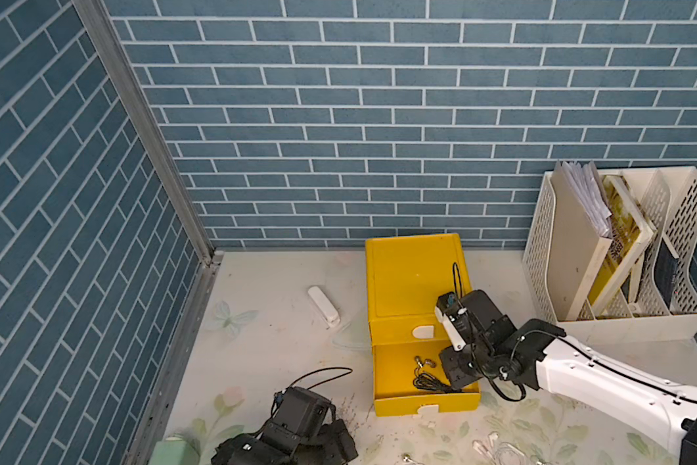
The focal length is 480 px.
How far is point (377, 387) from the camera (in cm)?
89.6
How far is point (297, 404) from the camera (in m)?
0.637
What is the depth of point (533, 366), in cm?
59.2
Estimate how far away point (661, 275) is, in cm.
105.7
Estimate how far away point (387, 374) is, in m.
0.909
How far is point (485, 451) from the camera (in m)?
0.902
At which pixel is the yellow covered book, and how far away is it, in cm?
(630, 235), 91.7 cm
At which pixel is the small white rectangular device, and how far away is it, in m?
(327, 308), 1.084 m
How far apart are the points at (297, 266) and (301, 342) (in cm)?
24.6
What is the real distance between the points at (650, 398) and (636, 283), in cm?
62.7
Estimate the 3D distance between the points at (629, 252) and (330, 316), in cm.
63.0
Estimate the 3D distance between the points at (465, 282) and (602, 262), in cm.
24.6
